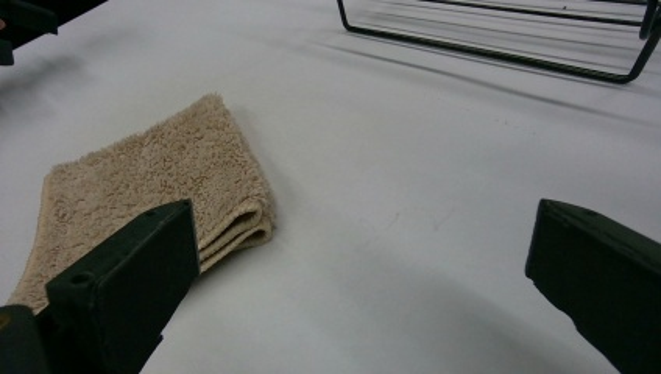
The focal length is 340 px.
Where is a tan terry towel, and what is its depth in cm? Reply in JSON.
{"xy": [186, 159], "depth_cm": 20.5}
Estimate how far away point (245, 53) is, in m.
0.305
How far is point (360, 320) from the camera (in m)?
0.136
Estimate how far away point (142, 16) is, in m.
0.441
